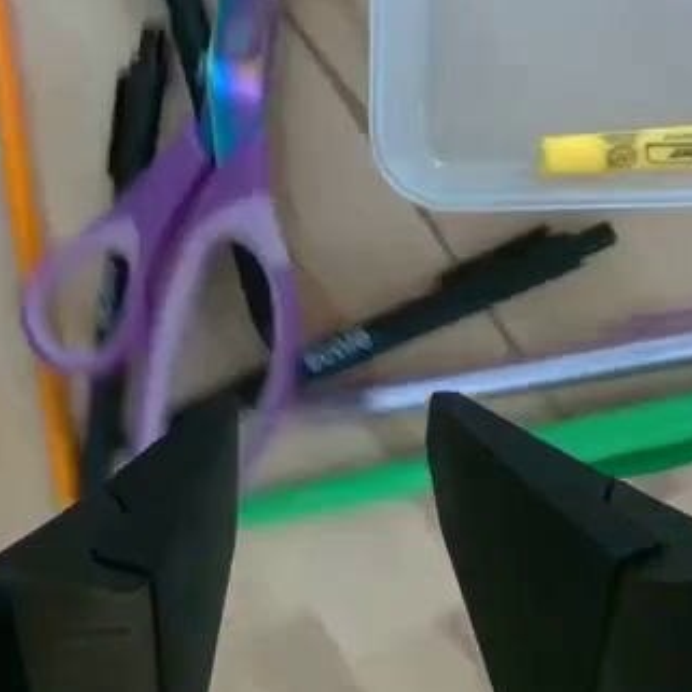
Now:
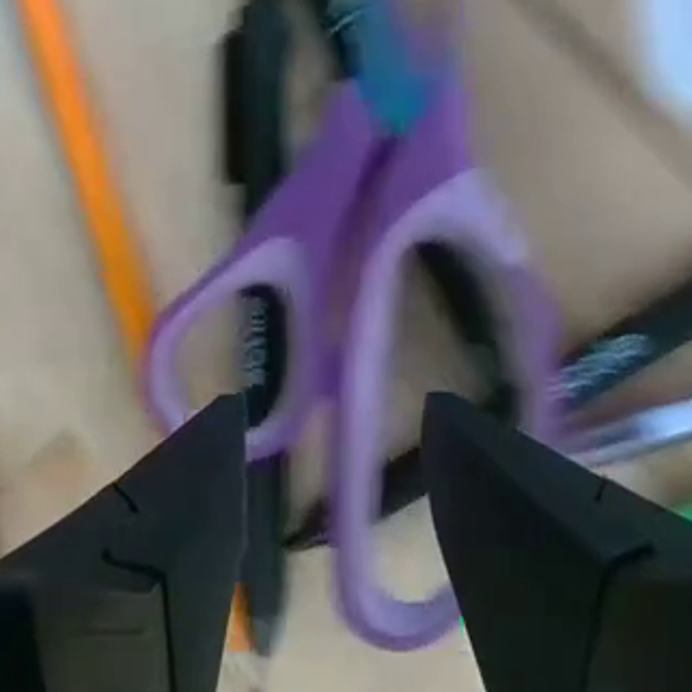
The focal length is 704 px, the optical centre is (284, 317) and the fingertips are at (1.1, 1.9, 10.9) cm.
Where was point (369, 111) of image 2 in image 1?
[200, 145]
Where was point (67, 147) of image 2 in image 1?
[0, 132]
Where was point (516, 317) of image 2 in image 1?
[279, 304]
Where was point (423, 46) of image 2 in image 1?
[246, 105]
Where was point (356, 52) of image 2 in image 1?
[202, 103]
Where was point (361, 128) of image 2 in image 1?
[195, 153]
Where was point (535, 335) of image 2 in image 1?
[291, 319]
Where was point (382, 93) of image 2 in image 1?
[210, 135]
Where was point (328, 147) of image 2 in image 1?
[171, 163]
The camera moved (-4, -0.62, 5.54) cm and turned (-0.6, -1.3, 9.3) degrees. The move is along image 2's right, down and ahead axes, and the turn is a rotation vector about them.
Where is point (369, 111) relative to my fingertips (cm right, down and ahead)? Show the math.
In image 1: (200, 145)
Lens distortion: small
With the camera's turn undone = (200, 145) rotated by (0.6, 1.3, -9.3) degrees = (189, 152)
Parallax in x = 189 - 369 = -180 px
Pixels from centre = 189 - 284 = -95 px
Depth = (focal length × move right - pixels from centre × move ahead) / parallax = (704 × (-4) - (-95) × 5.54) / (-180) = (-2816 - (-526.3)) / (-180) = -2289.7 / (-180) = 12.7 cm
Right of the camera = (x - centre x) × depth / focal length = (369 - 284) × 12.7 / 704 = 1.5 cm
Down from the camera = (y - centre y) × depth / focal length = (111 - 317) × 12.7 / 704 = -3.7 cm
From the fingertips = (right, down, depth) - fingertips = (1.5, -3.7, 12.7) - (1.1, 1.9, 10.9) = (0.4, -5.6, 1.8) cm
Between the fingers? no
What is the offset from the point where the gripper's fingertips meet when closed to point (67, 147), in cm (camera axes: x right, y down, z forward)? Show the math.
In image 1: (0, 132)
Lens distortion: small
With the camera's turn undone = (0, 132) rotated by (0.6, 1.3, -9.3) degrees = (-9, 173)
Parallax in x = -9 - 67 = -76 px
Pixels from centre = -9 - 284 = -293 px
Depth = (focal length × move right - pixels from centre × move ahead) / parallax = (704 × (-4) - (-293) × 5.54) / (-76) = (-2816 - (-1623.22)) / (-76) = -1192.78 / (-76) = 15.7 cm
Right of the camera = (x - centre x) × depth / focal length = (67 - 284) × 15.7 / 704 = -4.8 cm
Down from the camera = (y - centre y) × depth / focal length = (147 - 317) × 15.7 / 704 = -3.8 cm
From the fingertips = (right, down, depth) - fingertips = (-4.8, -3.8, 15.7) - (1.1, 1.9, 10.9) = (-5.9, -5.7, 4.8) cm
Between the fingers? no
